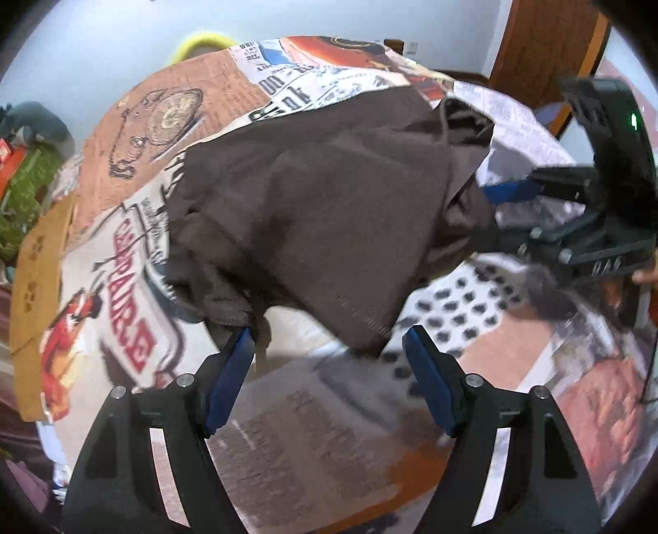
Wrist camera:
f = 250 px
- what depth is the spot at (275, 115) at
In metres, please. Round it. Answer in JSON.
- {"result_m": 0.27}
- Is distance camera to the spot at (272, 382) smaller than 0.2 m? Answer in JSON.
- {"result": true}
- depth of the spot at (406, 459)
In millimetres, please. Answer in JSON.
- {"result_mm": 86}
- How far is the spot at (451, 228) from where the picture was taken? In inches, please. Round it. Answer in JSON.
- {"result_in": 5}
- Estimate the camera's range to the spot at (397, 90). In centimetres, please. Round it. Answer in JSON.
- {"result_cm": 21}
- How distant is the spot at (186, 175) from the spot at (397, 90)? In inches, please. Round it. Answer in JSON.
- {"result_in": 9}
